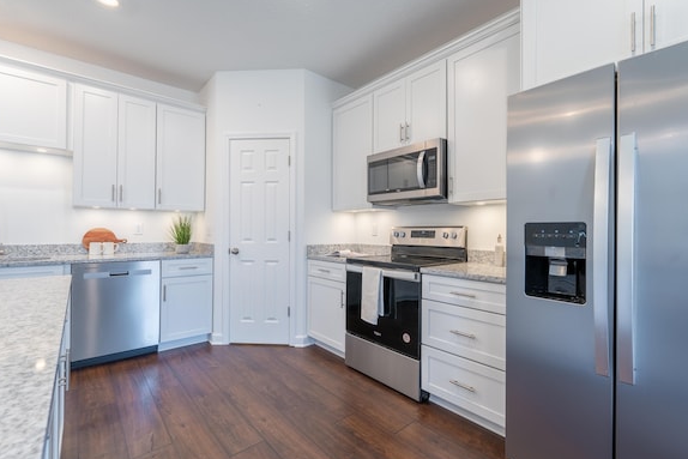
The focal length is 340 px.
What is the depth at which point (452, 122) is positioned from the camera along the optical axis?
2.46m

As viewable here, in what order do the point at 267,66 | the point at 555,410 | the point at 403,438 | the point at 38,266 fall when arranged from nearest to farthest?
the point at 555,410 < the point at 403,438 < the point at 38,266 < the point at 267,66

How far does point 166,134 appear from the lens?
3.54 meters

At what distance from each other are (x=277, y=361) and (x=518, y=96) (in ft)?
8.77

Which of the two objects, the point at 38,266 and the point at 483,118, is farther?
the point at 38,266

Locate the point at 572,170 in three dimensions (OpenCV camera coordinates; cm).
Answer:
(93, -24, 137)

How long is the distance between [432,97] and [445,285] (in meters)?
1.43

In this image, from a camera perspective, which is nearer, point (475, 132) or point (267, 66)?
point (475, 132)

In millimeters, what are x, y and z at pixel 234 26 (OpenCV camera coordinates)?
(-866, -1606, 2755)

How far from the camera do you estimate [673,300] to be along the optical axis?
1.12 meters

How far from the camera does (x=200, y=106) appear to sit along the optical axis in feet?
12.3

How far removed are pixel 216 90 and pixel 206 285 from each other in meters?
1.98

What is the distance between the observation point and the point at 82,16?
2636 millimetres

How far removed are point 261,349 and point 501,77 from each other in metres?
3.00

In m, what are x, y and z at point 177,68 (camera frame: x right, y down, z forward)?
(-1.65, -1.60, 3.48)

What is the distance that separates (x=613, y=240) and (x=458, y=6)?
2034 mm

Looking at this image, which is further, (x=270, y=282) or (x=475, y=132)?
(x=270, y=282)

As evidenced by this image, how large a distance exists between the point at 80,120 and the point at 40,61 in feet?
2.29

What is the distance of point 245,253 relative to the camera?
348 centimetres

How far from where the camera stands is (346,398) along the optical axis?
7.79 feet

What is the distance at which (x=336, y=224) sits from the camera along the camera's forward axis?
3.66 meters

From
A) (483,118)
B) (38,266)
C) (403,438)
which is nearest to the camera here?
(403,438)

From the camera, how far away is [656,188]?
116 cm
